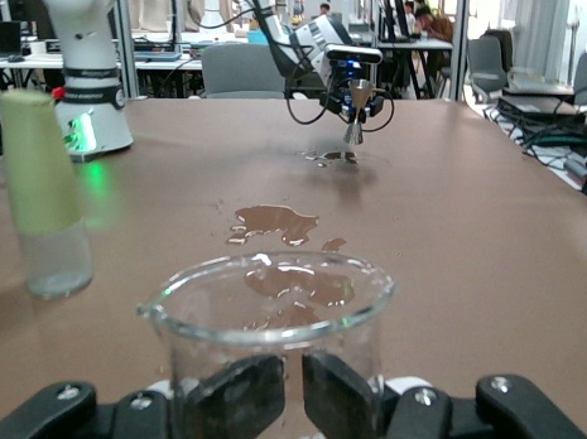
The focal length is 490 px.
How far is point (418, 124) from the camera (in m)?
1.41
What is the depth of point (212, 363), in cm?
10.3
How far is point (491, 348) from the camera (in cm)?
49.6
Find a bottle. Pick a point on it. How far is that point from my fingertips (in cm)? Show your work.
Where the fingertips would meet: pixel (296, 350), depth ≈ 16.4 cm
Bottle: pixel (43, 196), depth ≈ 53.4 cm
Forward = object depth - fingertip depth = 53.4 - 16.4 = 37.0 cm
Right of the fingertips ≈ -30.3 cm
Down from the fingertips ≈ -3.3 cm
Distance = √(forward² + right² + down²) = √(37.0² + (-30.3)² + (-3.3)²) = 47.9 cm
